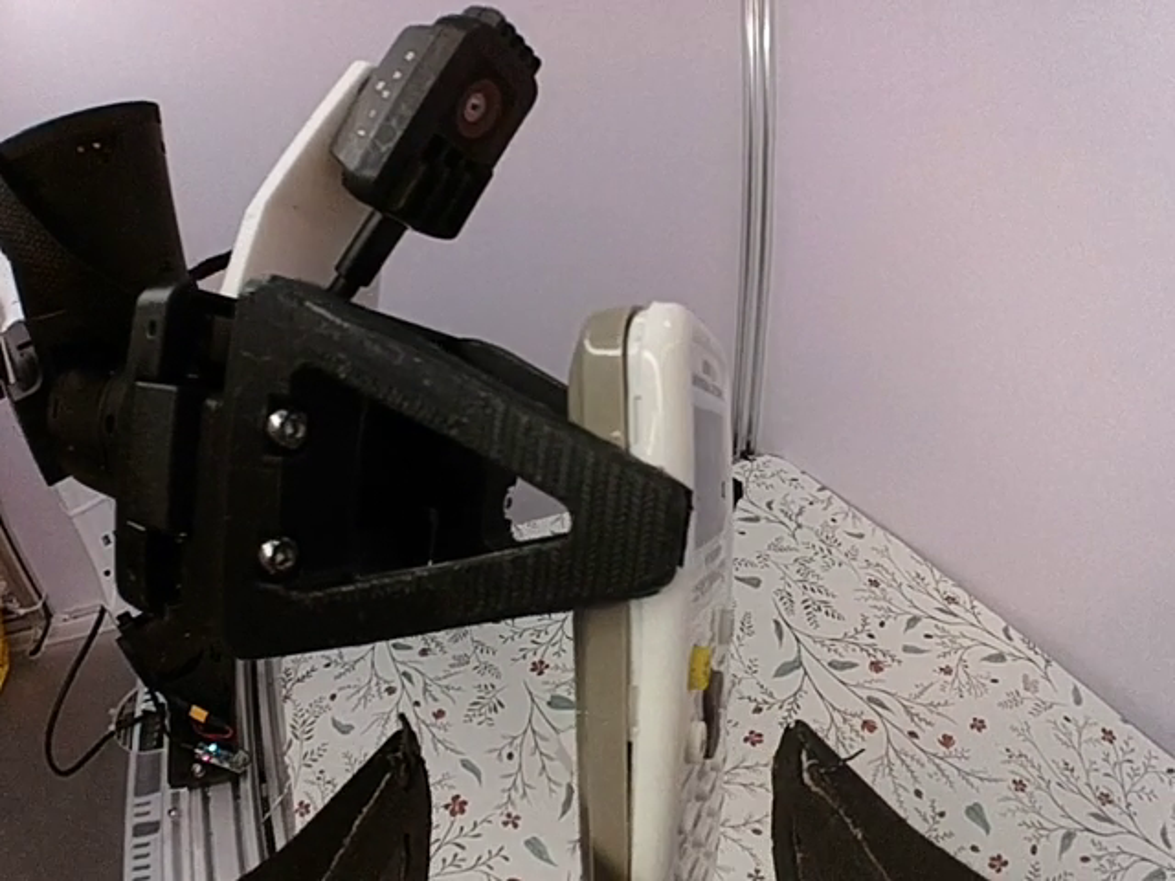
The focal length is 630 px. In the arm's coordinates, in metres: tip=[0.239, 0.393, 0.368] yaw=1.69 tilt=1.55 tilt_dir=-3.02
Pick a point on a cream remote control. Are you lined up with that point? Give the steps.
Cream remote control: pixel (650, 393)
Spot straight below the gripper: (598, 756)
Gap right in the image ≈ 0.010 m
Gap up in the image ≈ 0.025 m
Image right, in the arm's axes = (cos(yaw), sin(yaw)) = (cos(1.69), sin(1.69)) = (-0.119, 0.993)
Image up, in the arm's axes = (-sin(yaw), cos(yaw)) = (-0.993, -0.119)
Move = gap right × image right + gap up × image up = 0.010 × (-0.119, 0.993) + 0.025 × (-0.993, -0.119) = (-0.026, 0.007) m
New position = tip + move = (0.239, 0.393) + (-0.026, 0.007) = (0.213, 0.400) m
Length of the move = √((-0.026)² + 0.007²) = 0.027 m
Lined up (within 0.02 m)? 0.027 ≥ 0.02, so no
